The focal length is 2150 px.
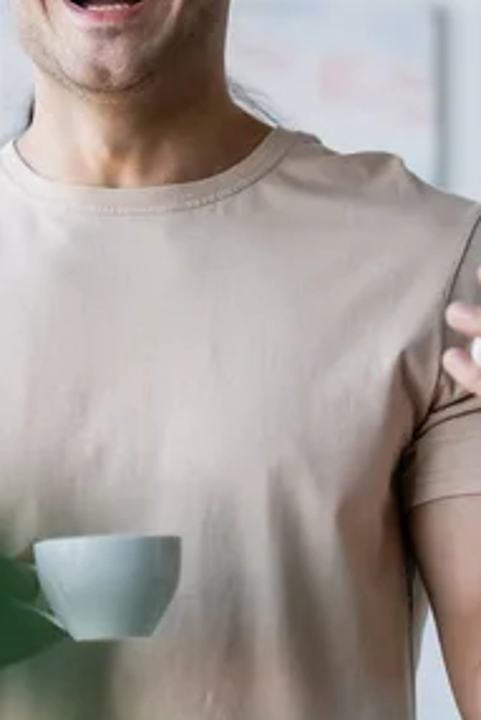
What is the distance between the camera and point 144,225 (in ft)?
5.28

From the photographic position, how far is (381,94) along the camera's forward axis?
3159mm

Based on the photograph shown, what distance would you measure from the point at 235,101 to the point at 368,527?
0.49 m

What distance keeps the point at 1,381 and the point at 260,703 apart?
0.29m

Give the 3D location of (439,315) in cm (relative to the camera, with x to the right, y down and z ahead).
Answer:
(14, -3, 153)

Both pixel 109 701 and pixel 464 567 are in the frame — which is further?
pixel 464 567

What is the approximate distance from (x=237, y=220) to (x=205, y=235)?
3 cm

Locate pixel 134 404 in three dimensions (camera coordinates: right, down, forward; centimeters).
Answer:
(-7, 3, 150)

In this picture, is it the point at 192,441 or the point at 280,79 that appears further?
the point at 280,79

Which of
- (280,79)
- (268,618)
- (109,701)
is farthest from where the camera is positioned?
(280,79)

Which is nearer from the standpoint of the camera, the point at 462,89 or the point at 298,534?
the point at 298,534

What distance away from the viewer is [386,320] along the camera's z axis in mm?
1539

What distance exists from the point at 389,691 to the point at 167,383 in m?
0.26

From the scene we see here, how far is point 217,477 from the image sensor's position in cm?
147

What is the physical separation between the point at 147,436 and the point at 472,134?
5.85 ft

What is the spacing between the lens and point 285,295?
1569 millimetres

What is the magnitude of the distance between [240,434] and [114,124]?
0.95 feet

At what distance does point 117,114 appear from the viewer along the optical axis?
1638 millimetres

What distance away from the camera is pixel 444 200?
1618 millimetres

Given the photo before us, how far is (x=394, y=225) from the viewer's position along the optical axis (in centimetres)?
159

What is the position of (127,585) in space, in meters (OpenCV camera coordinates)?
(-0.06, 0.12, 1.19)

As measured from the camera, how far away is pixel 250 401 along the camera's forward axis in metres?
1.51

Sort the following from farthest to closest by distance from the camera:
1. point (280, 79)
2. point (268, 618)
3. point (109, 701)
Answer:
1. point (280, 79)
2. point (268, 618)
3. point (109, 701)
